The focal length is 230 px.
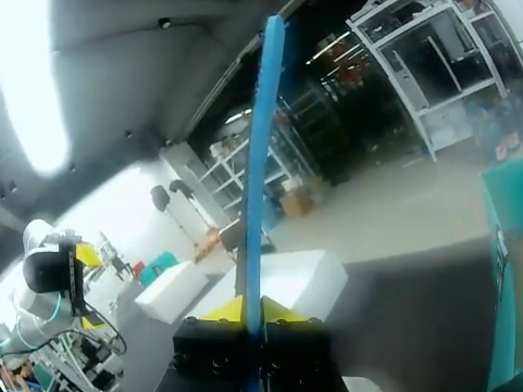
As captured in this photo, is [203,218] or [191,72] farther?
[203,218]

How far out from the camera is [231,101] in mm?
4521

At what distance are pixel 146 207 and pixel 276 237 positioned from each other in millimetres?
2789

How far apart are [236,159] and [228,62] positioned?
182.8 cm

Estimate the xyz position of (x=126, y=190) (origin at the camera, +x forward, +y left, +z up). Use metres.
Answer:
(4.150, 2.767, 0.152)

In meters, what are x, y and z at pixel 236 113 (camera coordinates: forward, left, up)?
(4.878, 0.548, 1.849)

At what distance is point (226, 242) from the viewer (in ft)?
5.565

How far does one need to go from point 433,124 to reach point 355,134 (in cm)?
167.5

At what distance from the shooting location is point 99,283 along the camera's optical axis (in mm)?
3125

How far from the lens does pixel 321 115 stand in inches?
150.19

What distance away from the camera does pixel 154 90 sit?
343.8 cm

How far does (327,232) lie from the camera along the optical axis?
7.969 ft

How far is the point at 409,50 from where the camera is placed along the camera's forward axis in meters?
1.651

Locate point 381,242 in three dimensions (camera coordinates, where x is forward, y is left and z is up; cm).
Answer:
(163.7, -97.3, -36.1)

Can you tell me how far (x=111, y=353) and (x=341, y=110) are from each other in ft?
16.966

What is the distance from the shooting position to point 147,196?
438.2 centimetres

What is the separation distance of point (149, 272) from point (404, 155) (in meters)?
3.303

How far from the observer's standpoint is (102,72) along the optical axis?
221.0 cm

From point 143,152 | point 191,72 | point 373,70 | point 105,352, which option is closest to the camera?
point 105,352

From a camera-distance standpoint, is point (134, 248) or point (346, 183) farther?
point (134, 248)

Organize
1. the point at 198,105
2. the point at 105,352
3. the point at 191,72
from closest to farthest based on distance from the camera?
the point at 105,352 < the point at 191,72 < the point at 198,105

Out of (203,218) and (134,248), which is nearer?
(134,248)

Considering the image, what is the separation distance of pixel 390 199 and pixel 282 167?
168.0cm
